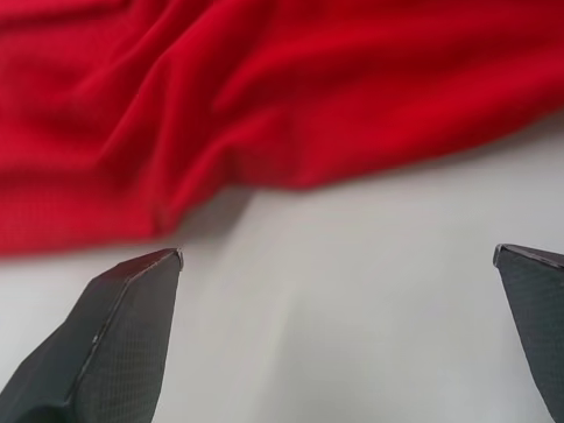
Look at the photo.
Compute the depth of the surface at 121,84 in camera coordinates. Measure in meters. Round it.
Depth: 0.18 meters.
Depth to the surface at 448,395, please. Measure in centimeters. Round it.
10 centimeters.
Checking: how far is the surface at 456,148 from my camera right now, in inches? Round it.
I'd estimate 5 inches.
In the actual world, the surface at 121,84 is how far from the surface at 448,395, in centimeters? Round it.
Approximately 15 centimeters.
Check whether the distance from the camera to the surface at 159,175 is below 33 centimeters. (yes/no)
Yes
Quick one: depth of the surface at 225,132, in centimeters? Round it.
Somewhere near 15 centimeters.
